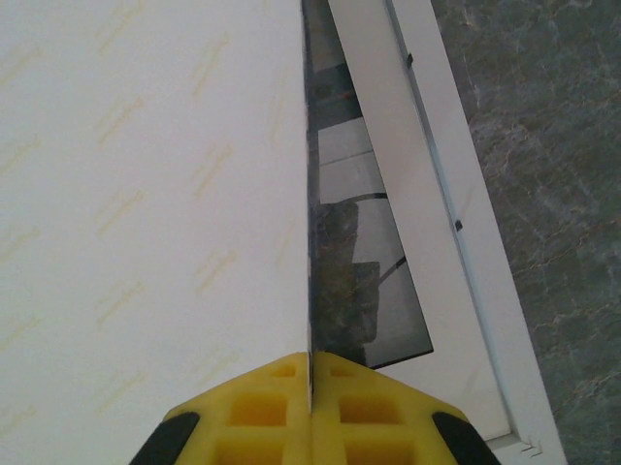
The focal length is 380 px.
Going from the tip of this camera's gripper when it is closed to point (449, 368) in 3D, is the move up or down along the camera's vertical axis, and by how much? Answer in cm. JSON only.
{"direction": "down", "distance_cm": 4.0}

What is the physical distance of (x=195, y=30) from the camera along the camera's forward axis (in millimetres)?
199

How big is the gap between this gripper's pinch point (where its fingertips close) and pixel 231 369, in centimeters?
12.0

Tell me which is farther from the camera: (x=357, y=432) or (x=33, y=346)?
(x=33, y=346)

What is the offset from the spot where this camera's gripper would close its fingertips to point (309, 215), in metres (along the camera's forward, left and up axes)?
(0.107, 0.003, 0.042)

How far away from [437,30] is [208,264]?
0.165 meters

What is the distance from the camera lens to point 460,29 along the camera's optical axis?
0.204 meters

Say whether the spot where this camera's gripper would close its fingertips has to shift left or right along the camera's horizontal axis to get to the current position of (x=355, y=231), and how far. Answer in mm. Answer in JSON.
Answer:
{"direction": "right", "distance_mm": 22}

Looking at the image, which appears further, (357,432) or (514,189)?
(514,189)

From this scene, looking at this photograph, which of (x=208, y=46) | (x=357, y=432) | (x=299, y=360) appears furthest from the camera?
(x=208, y=46)

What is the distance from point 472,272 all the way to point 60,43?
9.68 inches

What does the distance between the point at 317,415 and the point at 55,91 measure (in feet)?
0.722

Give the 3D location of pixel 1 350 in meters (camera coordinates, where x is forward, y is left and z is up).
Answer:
(0.199, 0.166, -0.064)

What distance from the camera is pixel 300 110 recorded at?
20.0cm

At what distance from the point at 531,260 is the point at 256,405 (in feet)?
0.611

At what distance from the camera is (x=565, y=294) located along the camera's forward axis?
0.674 feet

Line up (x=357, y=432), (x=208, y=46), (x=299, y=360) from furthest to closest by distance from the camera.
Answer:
(x=208, y=46), (x=299, y=360), (x=357, y=432)

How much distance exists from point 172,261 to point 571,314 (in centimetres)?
21.8

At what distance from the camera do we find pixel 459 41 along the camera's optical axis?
20.4cm

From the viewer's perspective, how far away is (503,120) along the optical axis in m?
0.205

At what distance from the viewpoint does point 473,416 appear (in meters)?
0.204

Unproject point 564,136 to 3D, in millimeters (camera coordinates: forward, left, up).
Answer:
(205, -136, 51)

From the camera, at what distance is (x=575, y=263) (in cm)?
20.5

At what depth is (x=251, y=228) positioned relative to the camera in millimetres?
198

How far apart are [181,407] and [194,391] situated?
0.147 m

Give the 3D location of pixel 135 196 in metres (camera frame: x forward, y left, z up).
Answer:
(0.199, 0.094, 0.017)

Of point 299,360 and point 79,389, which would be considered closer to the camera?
point 299,360
